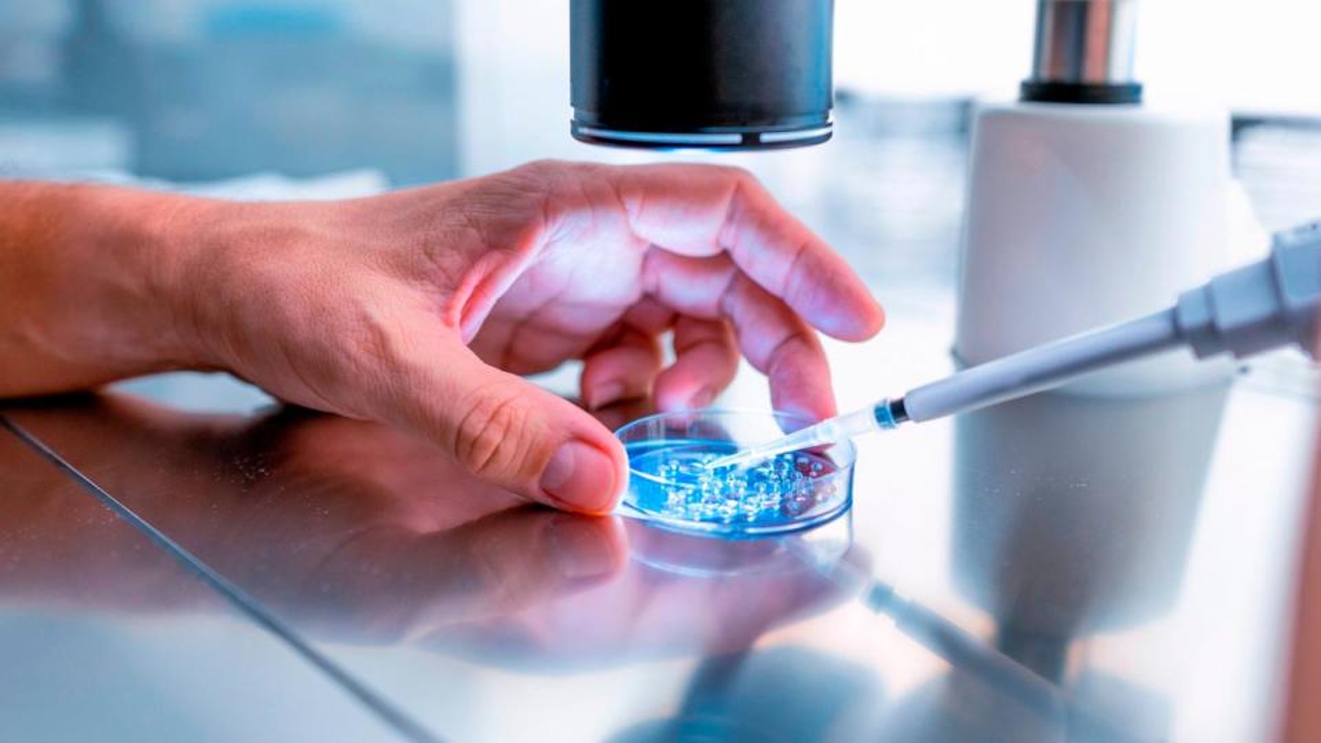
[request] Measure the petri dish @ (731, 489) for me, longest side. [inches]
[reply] 2
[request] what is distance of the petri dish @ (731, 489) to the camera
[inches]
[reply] 19
